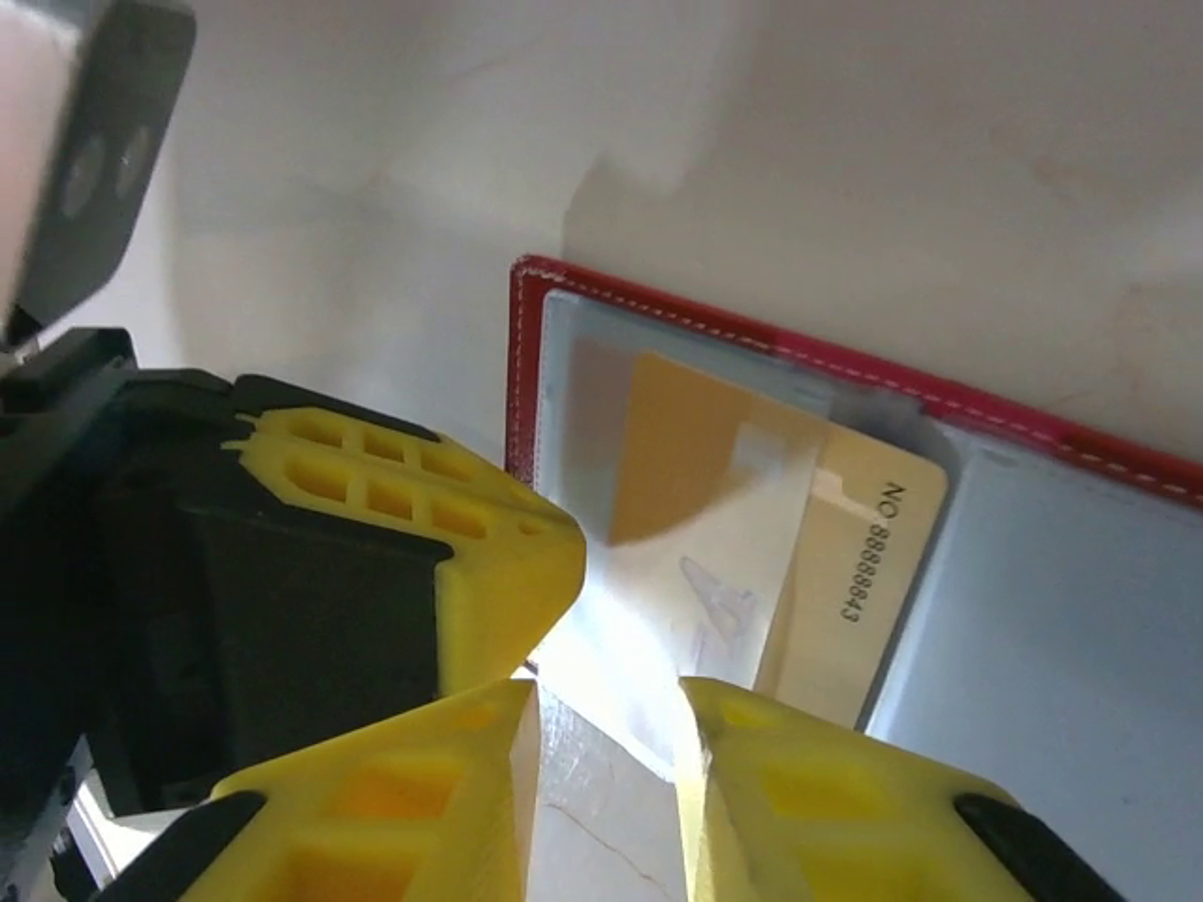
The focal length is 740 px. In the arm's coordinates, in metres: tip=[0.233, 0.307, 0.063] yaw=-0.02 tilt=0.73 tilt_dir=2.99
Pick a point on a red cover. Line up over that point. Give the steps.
Red cover: pixel (1162, 474)
Spot straight below the gripper: (778, 582)
Offset right in the image ≈ 0.045 m
Offset up in the image ≈ 0.032 m
Image right, in the arm's axes = (cos(yaw), sin(yaw)) = (cos(-0.02), sin(-0.02)) = (1.000, -0.020)
Image up, in the arm's axes = (-sin(yaw), cos(yaw)) = (0.020, 1.000)
Move = offset right × image right + offset up × image up = 0.045 × (1.000, -0.020) + 0.032 × (0.020, 1.000) = (0.046, 0.031) m
Goal = tip + move = (0.233, 0.307) + (0.046, 0.031) = (0.279, 0.338) m
Distance to move = √(0.046² + 0.031²) = 0.055 m
Already lined up (within 0.02 m)? 0.055 ≥ 0.02, so no
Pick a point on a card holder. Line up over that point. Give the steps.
Card holder: pixel (1042, 668)
Spot straight below the gripper: (778, 582)
Offset right in the image ≈ 0.039 m
Offset up in the image ≈ 0.003 m
Image right, in the arm's axes = (cos(yaw), sin(yaw)) = (cos(-0.02), sin(-0.02)) = (1.000, -0.020)
Image up, in the arm's axes = (-sin(yaw), cos(yaw)) = (0.020, 1.000)
Move = offset right × image right + offset up × image up = 0.039 × (1.000, -0.020) + 0.003 × (0.020, 1.000) = (0.039, 0.002) m
Goal = tip + move = (0.233, 0.307) + (0.039, 0.002) = (0.272, 0.309) m
Distance to move = √(0.039² + 0.002²) = 0.039 m
Already lined up (within 0.02 m)? 0.039 ≥ 0.02, so no
